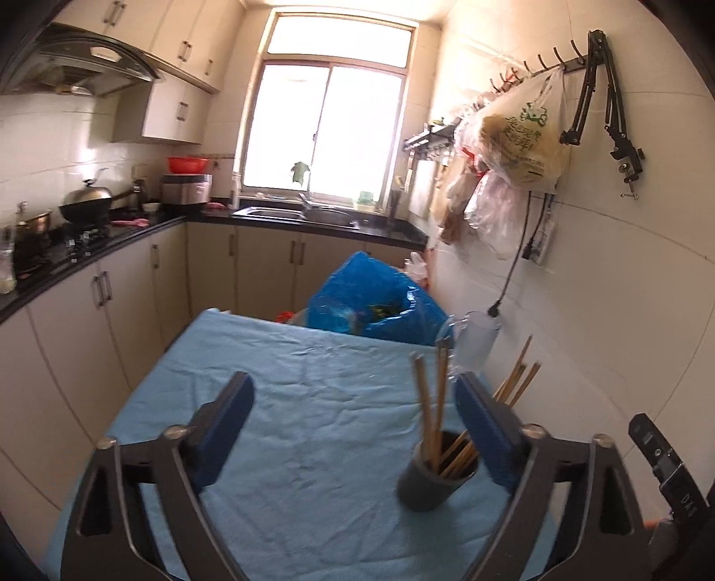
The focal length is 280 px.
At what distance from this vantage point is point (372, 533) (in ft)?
0.808

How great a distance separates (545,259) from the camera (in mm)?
562

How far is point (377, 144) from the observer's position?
183.4 cm

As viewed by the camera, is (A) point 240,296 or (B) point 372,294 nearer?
(B) point 372,294

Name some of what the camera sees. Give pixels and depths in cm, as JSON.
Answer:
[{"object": "blue plastic bag", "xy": [370, 304], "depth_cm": 93.3}, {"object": "dark grey cup", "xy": [435, 481], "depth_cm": 24.6}]

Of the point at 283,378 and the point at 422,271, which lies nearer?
the point at 283,378

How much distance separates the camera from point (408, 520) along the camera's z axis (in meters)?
0.268

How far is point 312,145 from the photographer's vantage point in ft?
5.994

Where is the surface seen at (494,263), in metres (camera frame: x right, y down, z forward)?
(0.454, -0.116, 0.804)

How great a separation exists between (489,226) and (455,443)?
608mm

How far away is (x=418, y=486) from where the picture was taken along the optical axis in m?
0.267

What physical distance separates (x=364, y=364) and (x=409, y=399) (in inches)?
4.92

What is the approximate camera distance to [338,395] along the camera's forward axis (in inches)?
18.59

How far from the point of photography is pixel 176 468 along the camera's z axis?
1.99 inches

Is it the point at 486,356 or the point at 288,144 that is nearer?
the point at 486,356

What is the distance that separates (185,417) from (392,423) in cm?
34.1

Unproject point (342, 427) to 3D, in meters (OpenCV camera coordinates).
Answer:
(-0.020, 0.206, 0.408)

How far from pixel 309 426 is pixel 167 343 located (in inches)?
57.15
